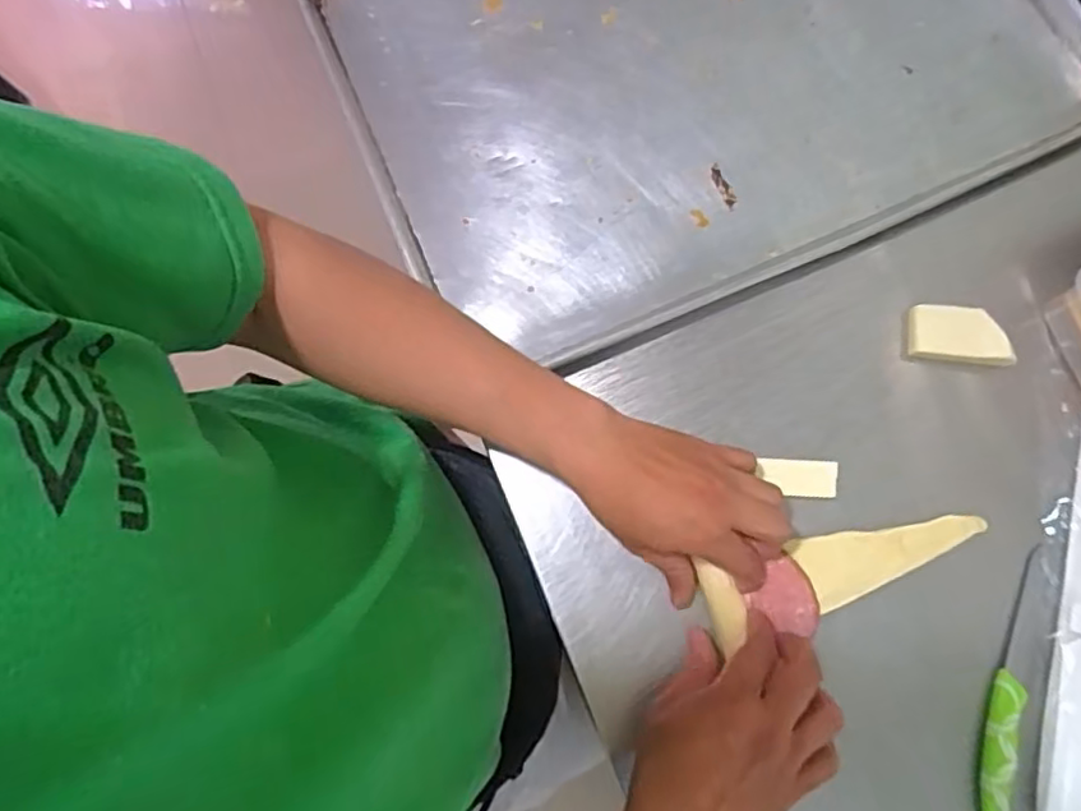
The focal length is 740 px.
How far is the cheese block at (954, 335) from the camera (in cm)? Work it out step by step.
Edge pixels: (905, 337), (1013, 347)
Actual size ≈ 8.2 cm
Size in the image = √((1013 - 905)² + (347 - 337)²) = 108 px
Distance = focal length · actual size / size in the image = 740 · 8.2 / 108 = 56.2 cm
